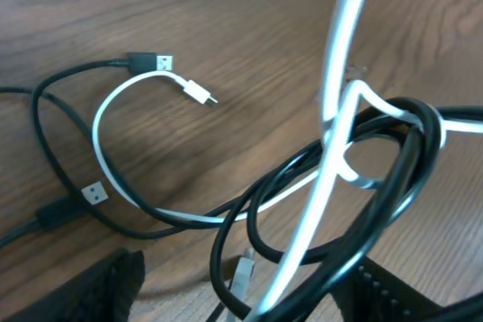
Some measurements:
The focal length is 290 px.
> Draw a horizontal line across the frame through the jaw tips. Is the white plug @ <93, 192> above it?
yes
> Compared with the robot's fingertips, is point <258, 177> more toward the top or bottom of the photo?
top
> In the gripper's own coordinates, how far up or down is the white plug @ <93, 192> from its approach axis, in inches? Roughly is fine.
down: 1 in
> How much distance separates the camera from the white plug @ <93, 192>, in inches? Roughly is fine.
7 in
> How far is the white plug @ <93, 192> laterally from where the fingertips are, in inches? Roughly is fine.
left: 4 in
